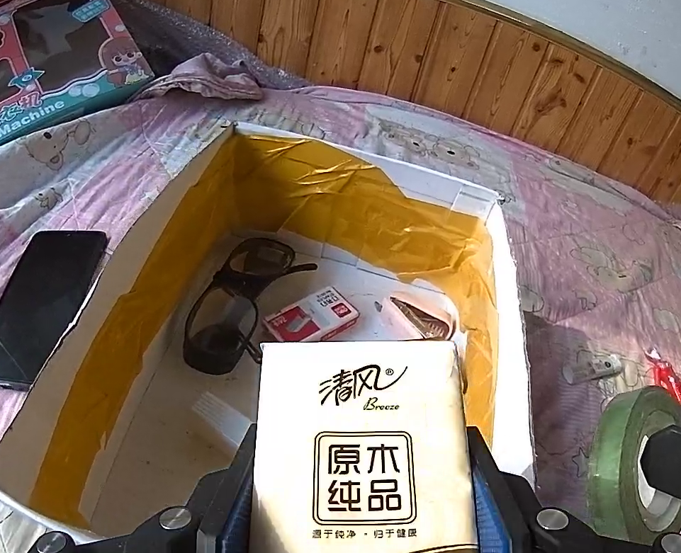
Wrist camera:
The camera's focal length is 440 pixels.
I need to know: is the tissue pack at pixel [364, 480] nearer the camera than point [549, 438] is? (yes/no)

Yes

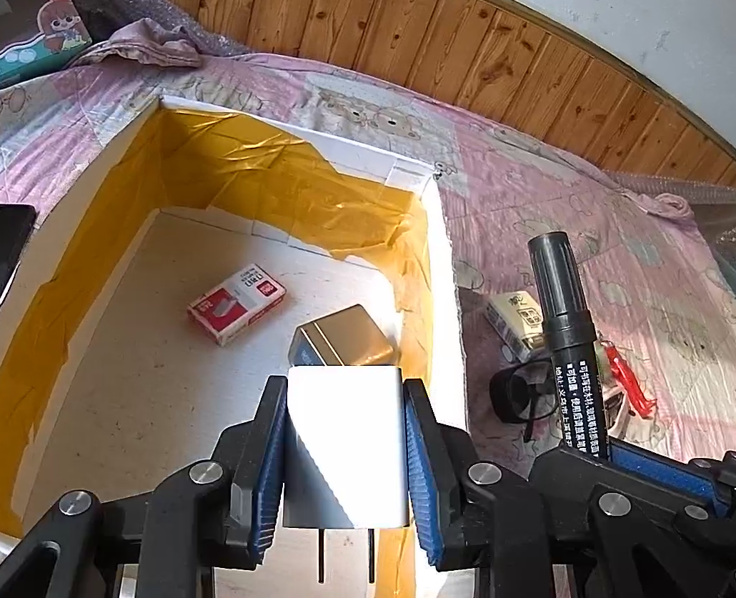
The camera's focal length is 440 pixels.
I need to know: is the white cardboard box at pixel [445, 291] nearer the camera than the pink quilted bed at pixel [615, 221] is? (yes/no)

Yes

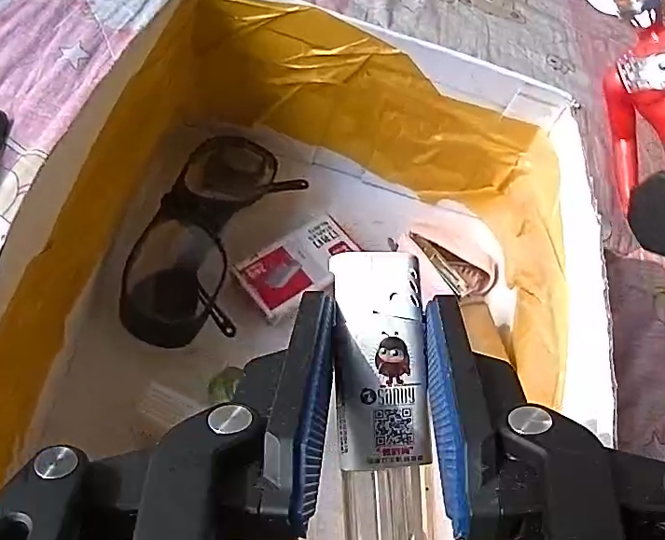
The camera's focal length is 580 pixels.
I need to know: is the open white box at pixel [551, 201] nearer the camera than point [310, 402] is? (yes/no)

No

